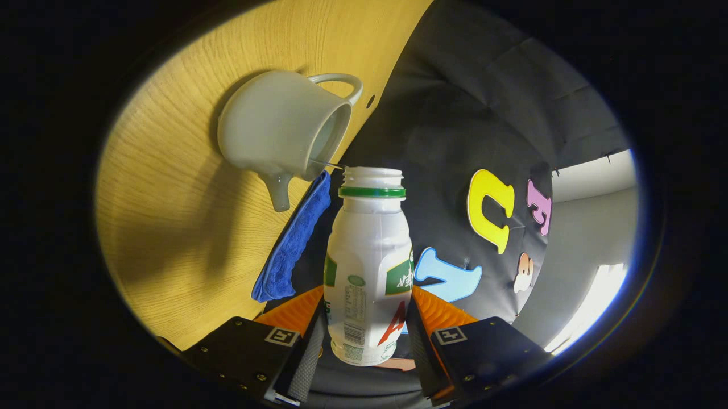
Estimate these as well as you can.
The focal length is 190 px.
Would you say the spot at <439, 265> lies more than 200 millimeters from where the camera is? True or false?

true

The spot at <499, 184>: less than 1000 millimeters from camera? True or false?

true

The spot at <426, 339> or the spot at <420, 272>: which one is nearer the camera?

spot at <426, 339>

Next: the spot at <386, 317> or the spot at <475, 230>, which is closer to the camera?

spot at <386, 317>

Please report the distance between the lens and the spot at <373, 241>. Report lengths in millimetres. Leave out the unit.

86

